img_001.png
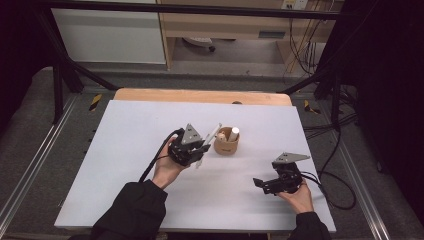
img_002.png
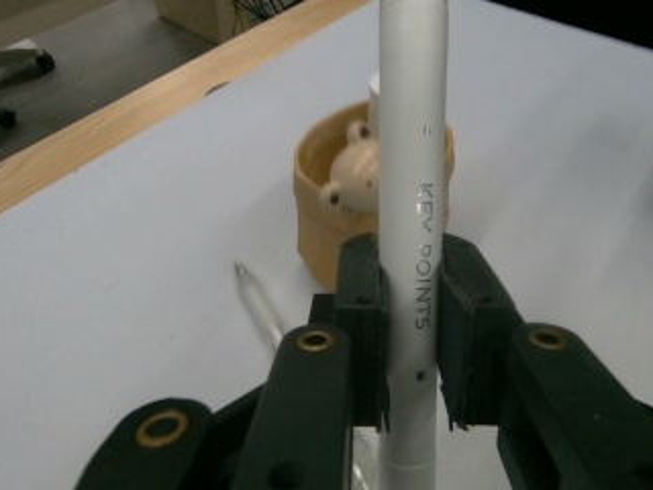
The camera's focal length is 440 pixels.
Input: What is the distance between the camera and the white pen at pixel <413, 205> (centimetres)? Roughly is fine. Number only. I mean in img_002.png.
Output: 8
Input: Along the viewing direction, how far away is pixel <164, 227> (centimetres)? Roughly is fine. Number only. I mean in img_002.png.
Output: 30
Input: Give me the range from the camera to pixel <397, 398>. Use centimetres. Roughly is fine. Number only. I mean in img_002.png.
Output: 9
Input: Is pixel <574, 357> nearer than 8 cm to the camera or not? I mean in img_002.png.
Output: Yes.
